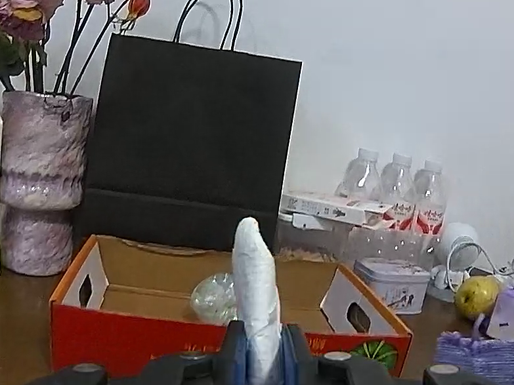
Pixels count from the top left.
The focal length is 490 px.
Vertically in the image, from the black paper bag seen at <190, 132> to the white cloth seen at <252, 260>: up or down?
Down.
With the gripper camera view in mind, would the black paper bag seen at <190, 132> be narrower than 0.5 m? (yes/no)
Yes.
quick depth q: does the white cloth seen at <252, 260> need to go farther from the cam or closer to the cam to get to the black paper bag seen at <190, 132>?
Farther.
